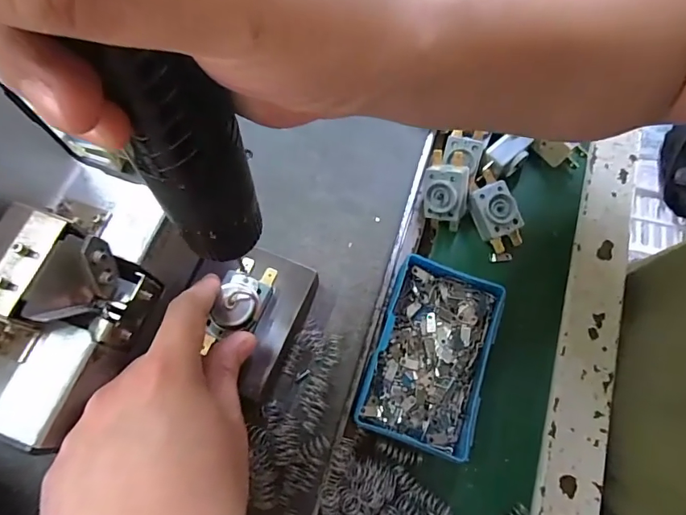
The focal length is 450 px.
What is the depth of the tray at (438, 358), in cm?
29.3
